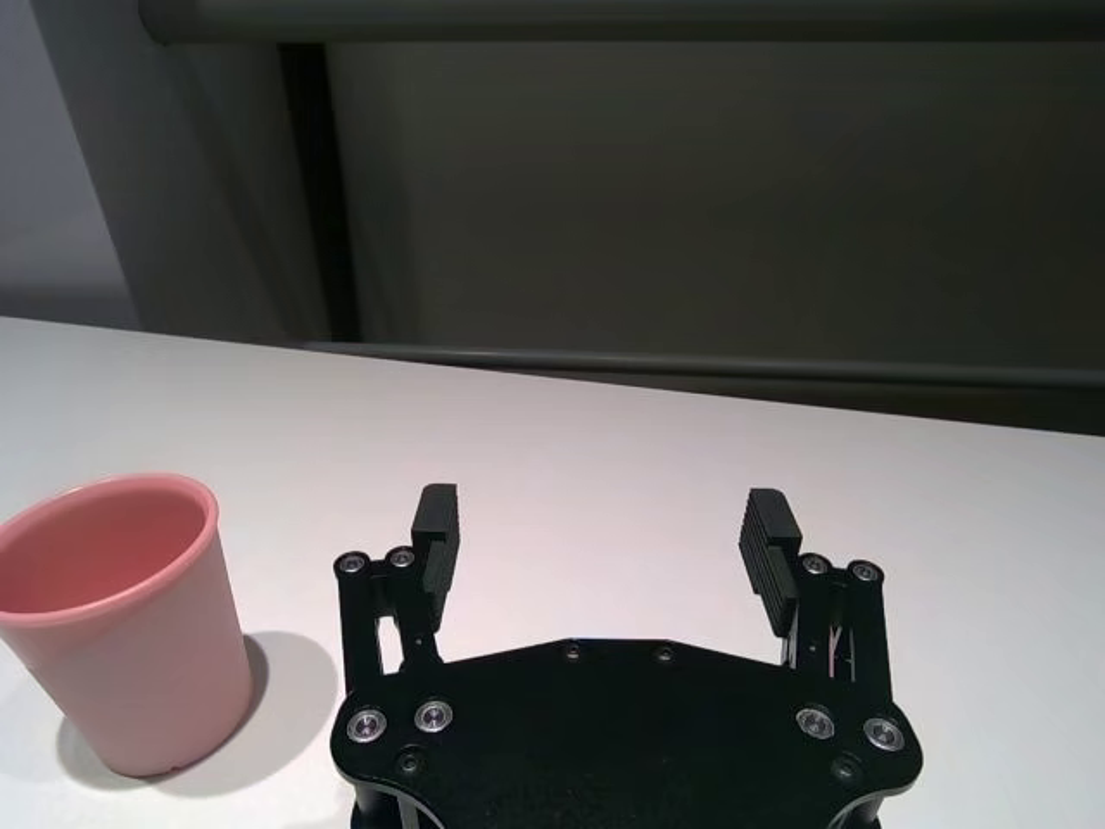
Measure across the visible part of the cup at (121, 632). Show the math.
True size: about 10.0 cm
Edges: (90, 484), (151, 775)
Size in pixels = sqrt((151 - 90)^2 + (775 - 484)^2) = 297 px
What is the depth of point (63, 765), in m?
0.232
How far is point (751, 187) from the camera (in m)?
0.839
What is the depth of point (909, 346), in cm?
92.7
